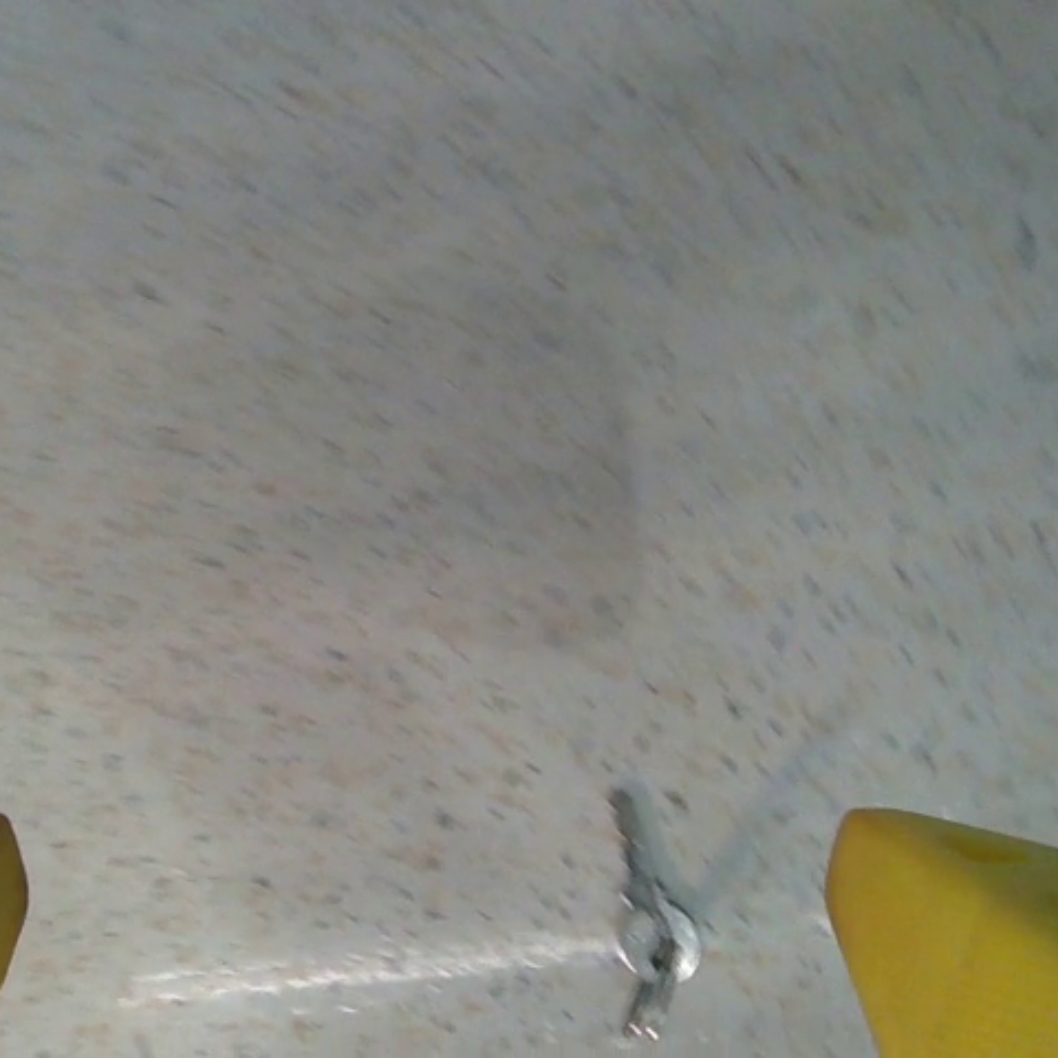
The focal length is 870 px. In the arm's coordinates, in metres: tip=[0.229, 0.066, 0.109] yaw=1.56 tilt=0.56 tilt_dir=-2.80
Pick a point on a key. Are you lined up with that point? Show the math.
Key: pixel (655, 937)
Going straight down, the gripper lands at: (516, 720)
Error right in the image ≈ 0.028 m
Error up in the image ≈ -0.046 m
Image right, in the arm's axes = (cos(yaw), sin(yaw)) = (cos(1.56), sin(1.56)) = (0.011, 1.000)
Image up, in the arm's axes = (-sin(yaw), cos(yaw)) = (-1.000, 0.011)
Move = error right · image right + error up · image up = 0.028 · (0.011, 1.000) + (-0.046) · (-1.000, 0.011) = (0.046, 0.027) m
Target = tip + move = (0.229, 0.066) + (0.046, 0.027) = (0.275, 0.093) m
Length of the move = √(0.046² + 0.027²) = 0.053 m
Lined up (within 0.02 m)? 0.053 ≥ 0.02, so no
